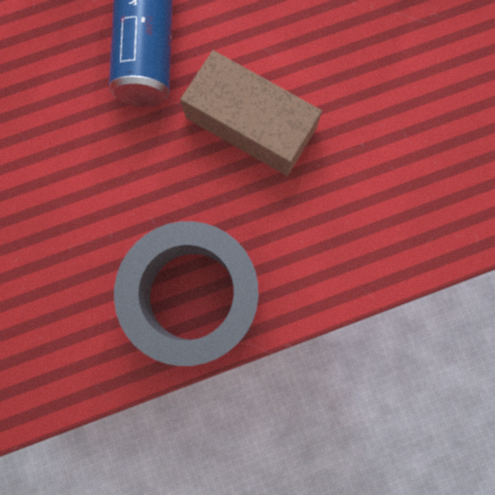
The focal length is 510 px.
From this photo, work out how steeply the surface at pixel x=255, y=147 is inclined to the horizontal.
approx. 89 degrees
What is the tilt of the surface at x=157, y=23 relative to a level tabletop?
approx. 44 degrees
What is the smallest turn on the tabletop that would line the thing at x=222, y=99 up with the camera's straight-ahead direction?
approx. 56 degrees
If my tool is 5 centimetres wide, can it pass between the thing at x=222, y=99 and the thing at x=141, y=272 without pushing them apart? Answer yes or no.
yes
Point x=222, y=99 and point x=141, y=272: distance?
approx. 16 centimetres
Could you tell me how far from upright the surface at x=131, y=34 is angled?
approx. 83 degrees
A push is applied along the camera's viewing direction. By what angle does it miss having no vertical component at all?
approx. 81 degrees
